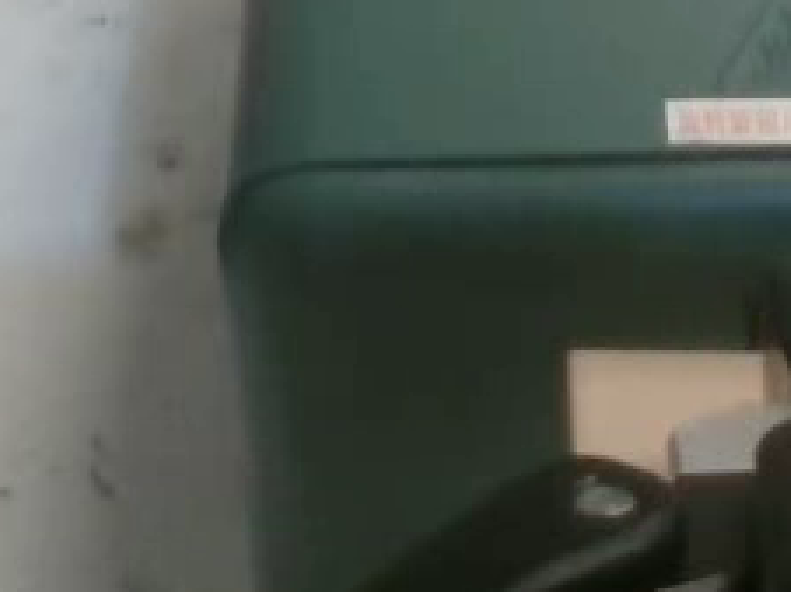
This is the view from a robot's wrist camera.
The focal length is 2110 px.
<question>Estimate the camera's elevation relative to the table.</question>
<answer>32.8 cm</answer>
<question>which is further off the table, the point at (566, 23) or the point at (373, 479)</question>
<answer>the point at (566, 23)</answer>
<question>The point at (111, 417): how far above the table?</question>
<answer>0.0 cm</answer>
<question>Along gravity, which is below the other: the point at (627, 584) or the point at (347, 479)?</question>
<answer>the point at (347, 479)</answer>
